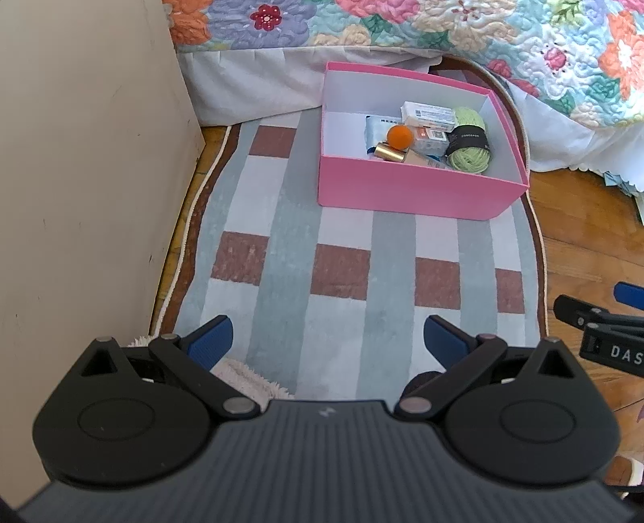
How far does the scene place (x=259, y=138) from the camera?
459 mm

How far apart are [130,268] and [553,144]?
0.684 meters

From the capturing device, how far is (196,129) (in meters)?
0.404

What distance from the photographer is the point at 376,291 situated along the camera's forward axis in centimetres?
37.1

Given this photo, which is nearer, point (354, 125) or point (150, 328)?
point (150, 328)

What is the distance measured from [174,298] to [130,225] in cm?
11.5

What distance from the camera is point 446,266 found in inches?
15.41

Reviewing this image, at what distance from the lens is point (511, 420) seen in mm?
48

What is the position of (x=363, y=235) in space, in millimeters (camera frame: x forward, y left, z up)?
(401, -52, 18)

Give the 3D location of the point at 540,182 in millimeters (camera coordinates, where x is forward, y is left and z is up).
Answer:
(483, -436, 134)

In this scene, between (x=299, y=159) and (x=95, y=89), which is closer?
(x=95, y=89)

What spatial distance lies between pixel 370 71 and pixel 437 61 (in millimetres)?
147

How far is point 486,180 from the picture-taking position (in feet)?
1.067

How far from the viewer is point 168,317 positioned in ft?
1.110

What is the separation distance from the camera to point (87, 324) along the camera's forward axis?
210mm

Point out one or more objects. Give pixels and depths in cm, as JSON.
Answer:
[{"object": "white packet", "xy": [429, 115], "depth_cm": 40.6}, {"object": "pink box", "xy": [407, 189], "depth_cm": 36.1}, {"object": "green yarn ball", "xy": [469, 141], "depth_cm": 39.7}, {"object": "checked rug", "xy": [342, 250], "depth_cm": 39.1}, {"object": "gold-capped tube", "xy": [393, 153], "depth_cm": 42.3}]

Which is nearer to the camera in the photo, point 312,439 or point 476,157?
point 312,439

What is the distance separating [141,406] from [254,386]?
0.726ft
